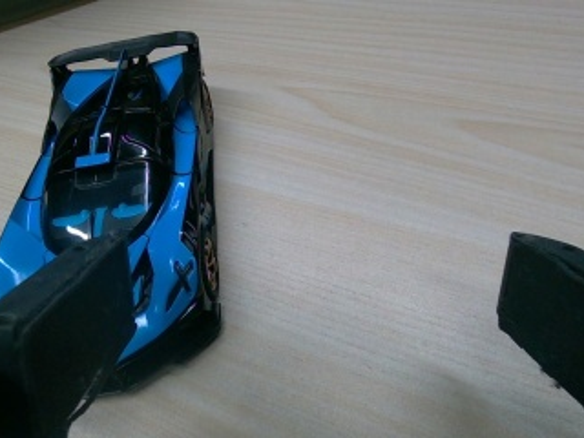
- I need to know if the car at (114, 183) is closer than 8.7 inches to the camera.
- yes
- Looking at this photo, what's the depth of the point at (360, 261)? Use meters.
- about 0.136 meters
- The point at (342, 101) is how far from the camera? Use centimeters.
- about 19.4 centimeters
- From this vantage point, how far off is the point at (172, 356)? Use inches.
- about 4.3 inches
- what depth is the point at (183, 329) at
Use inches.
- about 4.3 inches
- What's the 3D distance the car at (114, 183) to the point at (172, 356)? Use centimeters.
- about 5.7 centimeters
